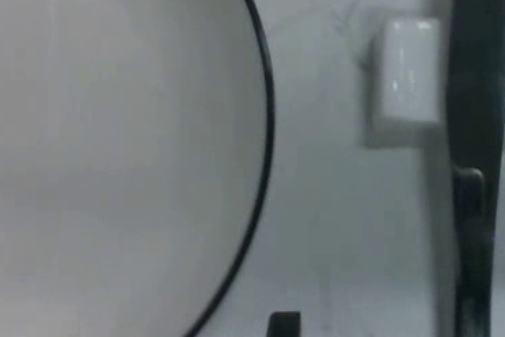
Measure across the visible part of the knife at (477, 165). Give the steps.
True span ≈ 1.3 cm
Opposite edges: (452, 164), (499, 166)
Span in pixels = √((499 − 452)² + (166 − 164)²) = 47 px
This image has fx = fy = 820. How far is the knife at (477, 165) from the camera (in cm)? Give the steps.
Distance from the camera = focal length × true span ÷ span in pixels = 820 × 1.3 ÷ 47 = 22.7 cm
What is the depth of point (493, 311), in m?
0.230
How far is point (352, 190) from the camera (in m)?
0.235
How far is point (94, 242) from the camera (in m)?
0.230
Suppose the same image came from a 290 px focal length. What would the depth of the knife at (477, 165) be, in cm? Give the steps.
Distance from the camera = focal length × true span ÷ span in pixels = 290 × 1.3 ÷ 47 = 8.0 cm
